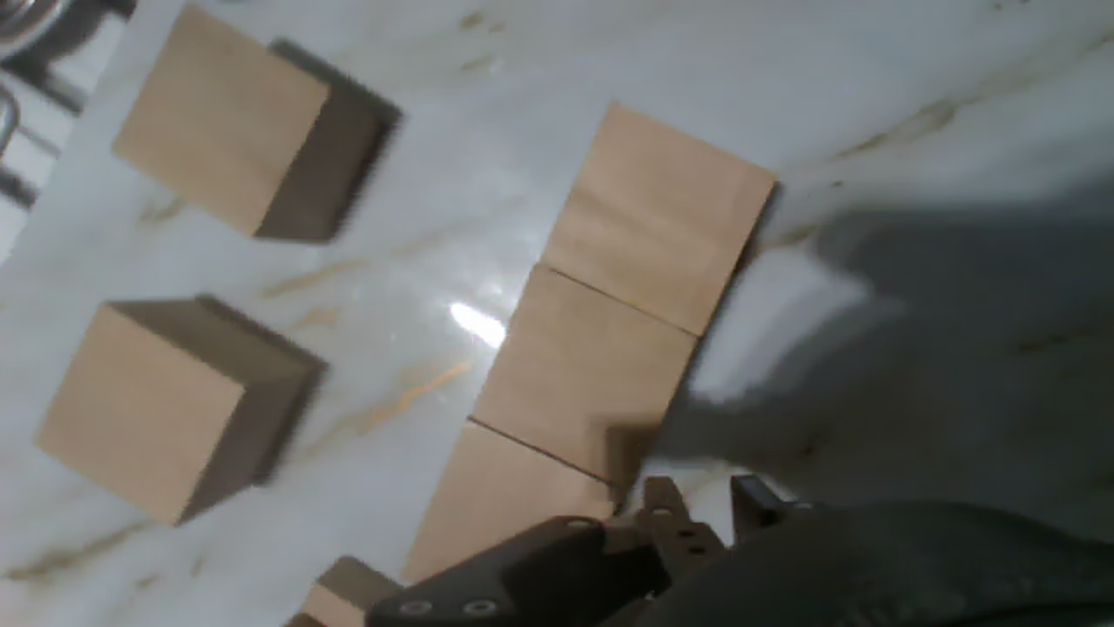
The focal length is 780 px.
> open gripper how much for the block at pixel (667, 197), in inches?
2.3 inches
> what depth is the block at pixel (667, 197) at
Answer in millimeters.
260 millimeters
